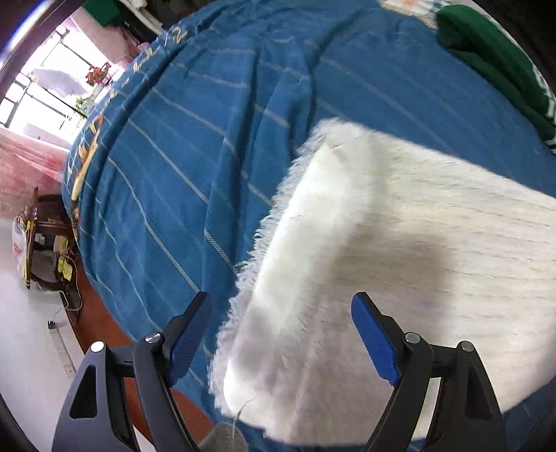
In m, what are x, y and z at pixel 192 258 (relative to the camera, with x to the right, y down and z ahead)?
(-0.076, 0.021, 0.182)

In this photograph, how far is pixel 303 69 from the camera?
0.624 ft

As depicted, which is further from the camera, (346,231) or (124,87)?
(124,87)

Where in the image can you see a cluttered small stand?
(45, 243)

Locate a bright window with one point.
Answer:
(45, 87)

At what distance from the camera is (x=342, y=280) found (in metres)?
0.148

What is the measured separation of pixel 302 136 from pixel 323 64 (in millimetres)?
114

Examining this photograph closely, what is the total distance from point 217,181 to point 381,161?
13.9 centimetres

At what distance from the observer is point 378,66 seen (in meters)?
0.178

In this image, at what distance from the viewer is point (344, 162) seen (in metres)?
0.156

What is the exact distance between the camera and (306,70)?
0.620 ft

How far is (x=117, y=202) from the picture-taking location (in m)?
0.223

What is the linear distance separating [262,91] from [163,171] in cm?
13.8

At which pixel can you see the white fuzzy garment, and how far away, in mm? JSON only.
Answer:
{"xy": [400, 250], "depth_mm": 141}

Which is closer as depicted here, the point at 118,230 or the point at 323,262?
the point at 323,262

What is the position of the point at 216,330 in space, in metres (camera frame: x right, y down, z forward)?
(-0.054, 0.084, 0.170)

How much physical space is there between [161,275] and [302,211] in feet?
0.480

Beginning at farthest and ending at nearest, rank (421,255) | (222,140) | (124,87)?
(124,87), (222,140), (421,255)

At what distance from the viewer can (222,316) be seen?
170 millimetres

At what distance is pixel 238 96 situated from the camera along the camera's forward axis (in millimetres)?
200
